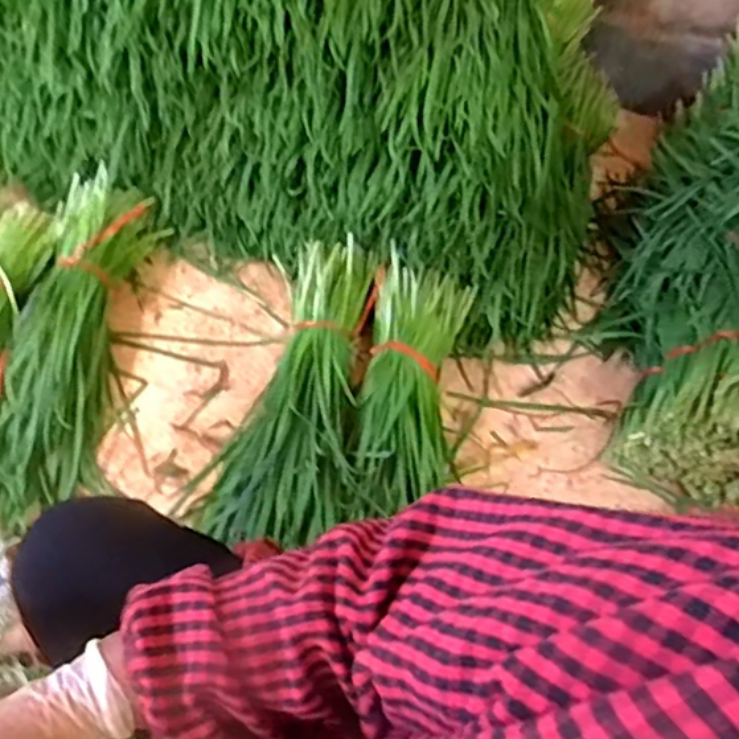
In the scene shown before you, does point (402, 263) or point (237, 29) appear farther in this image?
point (402, 263)

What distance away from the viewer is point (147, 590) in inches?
15.51

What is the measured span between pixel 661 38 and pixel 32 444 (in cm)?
103.1

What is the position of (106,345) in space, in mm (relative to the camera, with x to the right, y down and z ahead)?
(-360, -31, 996)

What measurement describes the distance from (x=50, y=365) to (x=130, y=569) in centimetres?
47.6

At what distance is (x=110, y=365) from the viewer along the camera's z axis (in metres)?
0.99

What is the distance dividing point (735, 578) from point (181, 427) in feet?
2.73

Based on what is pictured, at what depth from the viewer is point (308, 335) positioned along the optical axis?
968 mm

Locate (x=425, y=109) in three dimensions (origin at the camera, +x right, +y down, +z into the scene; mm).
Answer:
(59, -297, 900)

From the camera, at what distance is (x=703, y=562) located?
0.24 m

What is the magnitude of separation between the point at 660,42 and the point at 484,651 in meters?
1.11

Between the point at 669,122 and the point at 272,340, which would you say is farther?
the point at 669,122

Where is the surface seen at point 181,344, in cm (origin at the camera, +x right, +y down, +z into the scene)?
(-26.3, -3.3, 102.6)

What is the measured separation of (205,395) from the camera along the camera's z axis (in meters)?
0.99

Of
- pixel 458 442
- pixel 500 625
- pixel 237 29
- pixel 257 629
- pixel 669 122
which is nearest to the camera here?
pixel 500 625

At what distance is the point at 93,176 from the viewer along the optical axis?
101.8 centimetres

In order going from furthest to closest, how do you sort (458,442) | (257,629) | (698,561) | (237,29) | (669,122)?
(669,122)
(458,442)
(237,29)
(257,629)
(698,561)

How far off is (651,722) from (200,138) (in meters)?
0.92

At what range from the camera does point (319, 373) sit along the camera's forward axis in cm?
92.9

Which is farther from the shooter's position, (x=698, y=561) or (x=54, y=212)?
(x=54, y=212)

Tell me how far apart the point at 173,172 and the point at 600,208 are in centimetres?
62.6

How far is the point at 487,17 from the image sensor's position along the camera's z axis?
923mm

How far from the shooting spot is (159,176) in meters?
1.03
